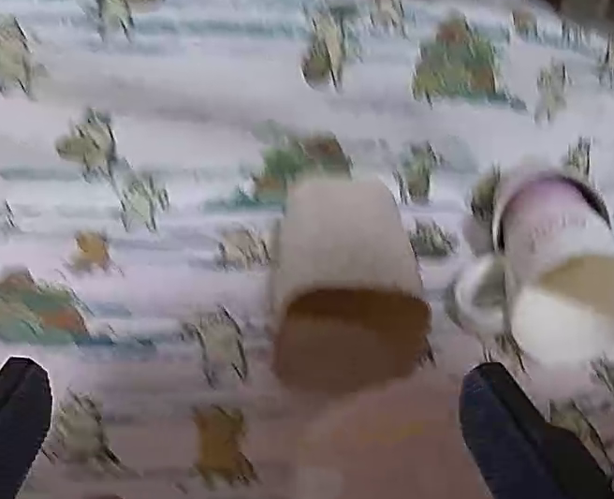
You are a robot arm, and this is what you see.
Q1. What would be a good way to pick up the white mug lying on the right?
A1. Grip it gently by its handle.

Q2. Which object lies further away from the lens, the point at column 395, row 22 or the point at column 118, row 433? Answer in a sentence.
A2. Looking at the point at column 395, row 22 and the point at column 118, row 433, the one further back is the point at column 395, row 22.

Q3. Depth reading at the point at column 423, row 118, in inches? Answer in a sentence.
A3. The range from the camera to the point at column 423, row 118 is 15.9 inches.

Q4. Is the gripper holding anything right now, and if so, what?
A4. Nothing, its jaws are empty.

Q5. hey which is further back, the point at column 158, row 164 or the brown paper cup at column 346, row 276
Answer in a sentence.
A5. Of the point at column 158, row 164 and the brown paper cup at column 346, row 276, the more remote from the camera is the point at column 158, row 164.

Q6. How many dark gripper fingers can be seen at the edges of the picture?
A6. There are two dark gripper fingers in view.

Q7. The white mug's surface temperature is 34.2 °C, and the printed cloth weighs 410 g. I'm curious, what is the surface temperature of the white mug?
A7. The white mug's surface temperature is 34.2 °C.

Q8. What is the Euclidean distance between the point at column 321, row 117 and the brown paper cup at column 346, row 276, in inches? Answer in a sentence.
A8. Taking depth into account, the point at column 321, row 117 and the brown paper cup at column 346, row 276 are 6.7 inches apart.

